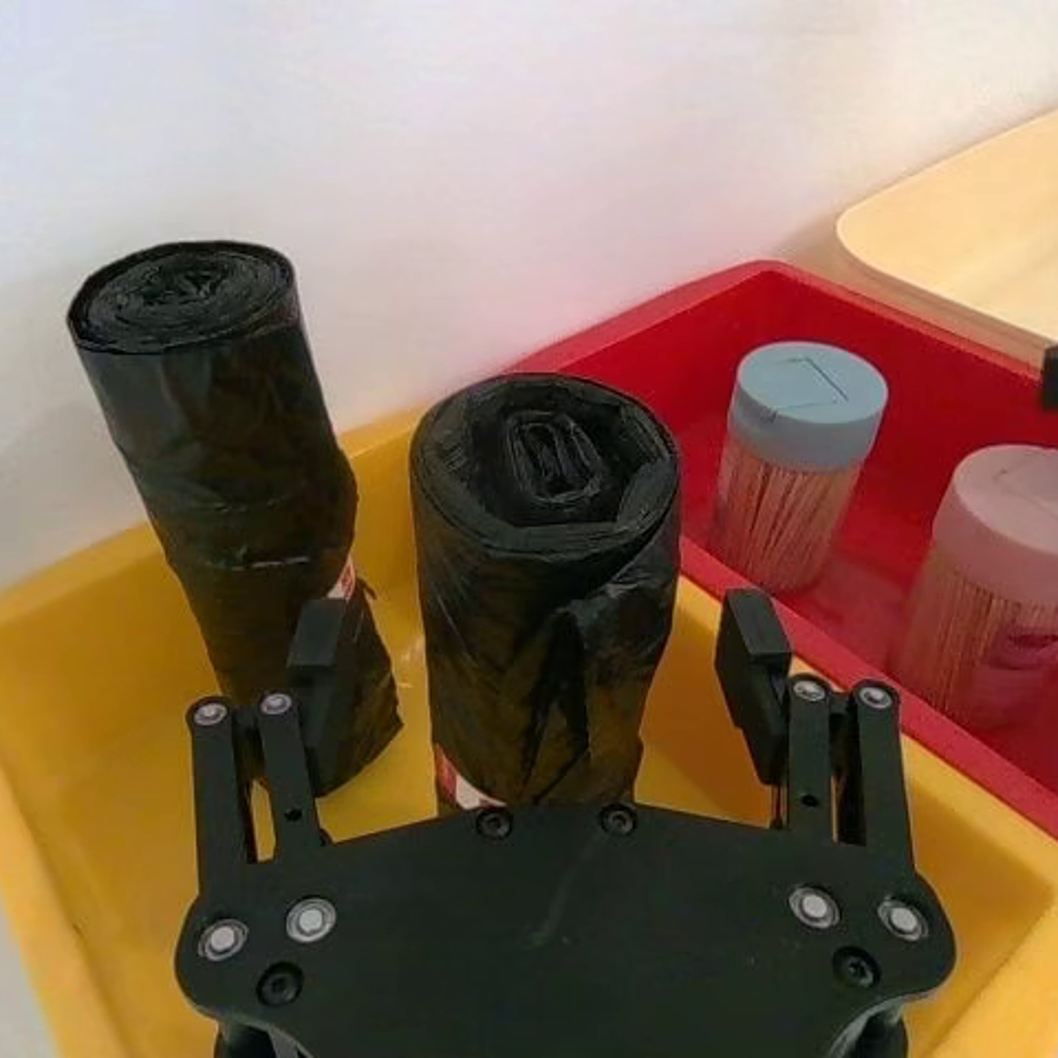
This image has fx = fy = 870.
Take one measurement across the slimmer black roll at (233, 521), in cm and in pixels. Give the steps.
Physical size ~ 4.8 cm
Edge pixels: (163, 549), (354, 473)
Apparent size = sqrt((354 - 163)**2 + (549 - 473)**2) = 206 px
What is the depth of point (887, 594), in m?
0.335
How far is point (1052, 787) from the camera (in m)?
0.267
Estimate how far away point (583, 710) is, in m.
0.139
